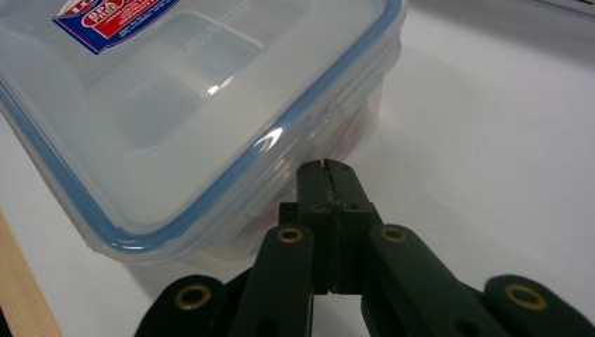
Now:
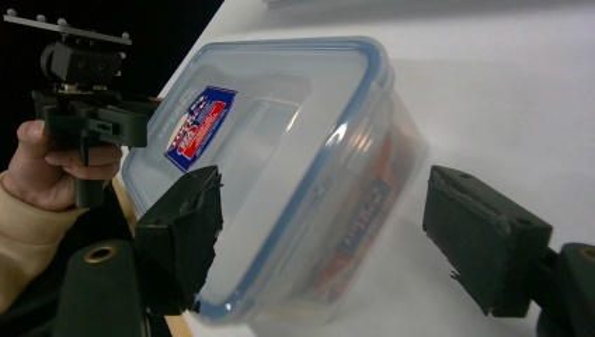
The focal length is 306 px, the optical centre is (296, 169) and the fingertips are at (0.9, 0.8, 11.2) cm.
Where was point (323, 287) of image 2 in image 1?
[255, 236]
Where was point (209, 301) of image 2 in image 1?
[124, 228]
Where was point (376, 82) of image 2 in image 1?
[392, 28]
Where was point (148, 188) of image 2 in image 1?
[9, 60]
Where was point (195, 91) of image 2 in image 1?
out of view
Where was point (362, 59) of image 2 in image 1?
[380, 2]
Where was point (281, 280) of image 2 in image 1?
[240, 217]
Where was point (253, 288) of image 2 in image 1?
[203, 221]
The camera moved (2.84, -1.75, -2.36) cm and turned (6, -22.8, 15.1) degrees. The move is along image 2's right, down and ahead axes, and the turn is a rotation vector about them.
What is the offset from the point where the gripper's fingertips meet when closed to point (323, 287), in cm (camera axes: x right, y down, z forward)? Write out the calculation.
Same point in image 1: (255, 236)
Lens distortion: small
Corrected for the turn = (255, 236) rotated by (-6, 22.8, -15.1) degrees = (403, 266)
Parallax in x = 403 − 323 = 80 px
Pixels from centre = 403 − 296 = 107 px
Depth = (focal length × move right − pixels from centre × move ahead) ÷ parallax = (306 × 2.84 − 107 × (-2.36)) ÷ 80 = (869.04 − (-252.52)) ÷ 80 = 1121.56 ÷ 80 = 14.0 cm
Right of the camera = (x − centre x) × depth ÷ focal length = (323 − 296) × 14.0 ÷ 306 = 1.2 cm
Down from the camera = (y − centre y) × depth ÷ focal length = (287 − 169) × 14.0 ÷ 306 = 5.4 cm
Offset = (right, down, depth) − fingertips = (1.2, 5.4, 14.0) − (0.9, 0.8, 11.2) = (0.3, 4.6, 2.8) cm
If I closed now, would that point be between the fingertips? no
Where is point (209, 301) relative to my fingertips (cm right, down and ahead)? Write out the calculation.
Same point in image 1: (124, 228)
Lens distortion: small
Corrected for the turn = (124, 228) rotated by (-6, 22.8, -15.1) degrees = (280, 277)
Parallax in x = 280 − 209 = 71 px
Pixels from centre = 280 − 296 = -16 px
Depth = (focal length × move right − pixels from centre × move ahead) ÷ parallax = (306 × 2.84 − (-16) × (-2.36)) ÷ 71 = (869.04 − 37.76) ÷ 71 = 831.28 ÷ 71 = 11.7 cm
Right of the camera = (x − centre x) × depth ÷ focal length = (209 − 296) × 11.7 ÷ 306 = -3.3 cm
Down from the camera = (y − centre y) × depth ÷ focal length = (301 − 169) × 11.7 ÷ 306 = 5.0 cm
Offset = (right, down, depth) − fingertips = (-3.3, 5.0, 11.7) − (0.9, 0.8, 11.2) = (-4.2, 4.2, 0.5) cm
If I closed now, would that point be between the fingertips? no
